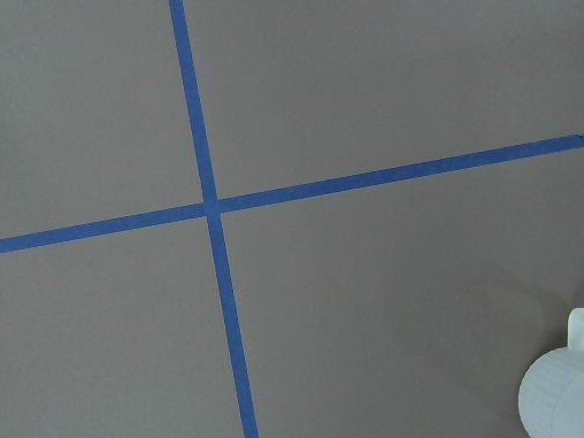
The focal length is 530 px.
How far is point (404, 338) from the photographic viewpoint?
372mm

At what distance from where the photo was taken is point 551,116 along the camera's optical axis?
0.377 metres

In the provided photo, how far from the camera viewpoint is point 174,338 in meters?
0.373

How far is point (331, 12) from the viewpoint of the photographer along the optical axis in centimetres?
38.0

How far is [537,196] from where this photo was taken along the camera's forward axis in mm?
375

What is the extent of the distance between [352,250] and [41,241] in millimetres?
218

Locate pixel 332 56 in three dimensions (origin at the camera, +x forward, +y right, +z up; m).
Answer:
(0.379, 0.029, 0.115)

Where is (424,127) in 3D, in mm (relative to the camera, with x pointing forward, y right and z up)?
(377, 93, 65)

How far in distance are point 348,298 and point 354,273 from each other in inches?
0.71

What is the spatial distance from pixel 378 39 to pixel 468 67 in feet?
0.217

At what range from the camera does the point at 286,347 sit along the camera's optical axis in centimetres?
37.2

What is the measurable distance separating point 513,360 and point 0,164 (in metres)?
0.384

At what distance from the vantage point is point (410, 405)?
37.0 centimetres

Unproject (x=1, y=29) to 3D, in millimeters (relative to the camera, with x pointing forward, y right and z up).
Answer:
(381, -209, 136)

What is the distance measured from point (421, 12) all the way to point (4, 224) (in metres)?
0.332

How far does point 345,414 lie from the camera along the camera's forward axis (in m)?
0.370

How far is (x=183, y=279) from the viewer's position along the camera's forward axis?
0.374m

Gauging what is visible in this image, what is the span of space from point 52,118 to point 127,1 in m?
0.099
